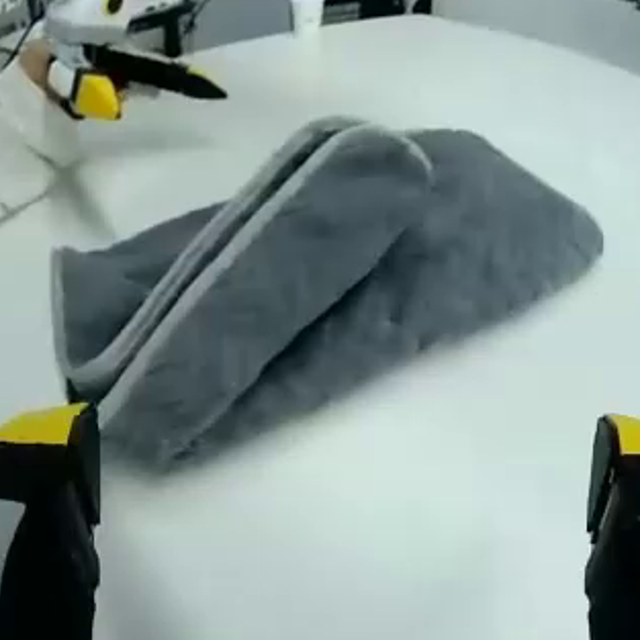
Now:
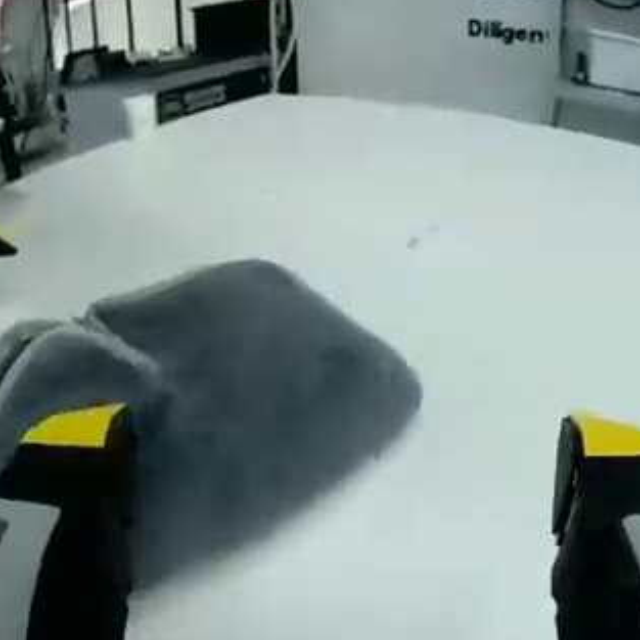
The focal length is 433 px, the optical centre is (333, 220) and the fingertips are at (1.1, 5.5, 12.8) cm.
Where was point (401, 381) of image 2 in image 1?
[591, 232]
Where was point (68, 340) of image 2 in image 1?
[375, 134]
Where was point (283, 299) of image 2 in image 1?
[498, 160]
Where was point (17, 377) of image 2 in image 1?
[323, 159]
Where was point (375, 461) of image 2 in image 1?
[572, 288]
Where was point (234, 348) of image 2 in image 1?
[467, 182]
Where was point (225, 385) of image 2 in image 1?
[467, 204]
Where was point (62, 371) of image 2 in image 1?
[368, 158]
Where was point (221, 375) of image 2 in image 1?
[466, 200]
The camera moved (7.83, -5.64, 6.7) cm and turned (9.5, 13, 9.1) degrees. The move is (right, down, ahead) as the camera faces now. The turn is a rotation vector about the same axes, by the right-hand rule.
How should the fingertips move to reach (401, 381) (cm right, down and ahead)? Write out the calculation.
Match in image 1: (591, 232)
Lens distortion: too large to triangulate
Estimated depth ≈ 22.7 cm
Right of the camera ≈ 3.7 cm
Down from the camera ≈ 9.0 cm
Offset = (right, down, depth) - fingertips = (3.7, 9.0, 22.7) - (1.1, 5.5, 12.8) = (2.6, 3.5, 9.9) cm
Would closing now pinch that exact spot? no
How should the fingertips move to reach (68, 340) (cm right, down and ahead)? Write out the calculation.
Match in image 1: (375, 134)
Lens distortion: too large to triangulate
Estimated depth ≈ 15.3 cm
Right of the camera ≈ -11.2 cm
Down from the camera ≈ 5.1 cm
Offset = (right, down, depth) - fingertips = (-11.2, 5.1, 15.3) - (1.1, 5.5, 12.8) = (-12.3, -0.4, 2.5) cm
Would closing now pinch that exact spot? no
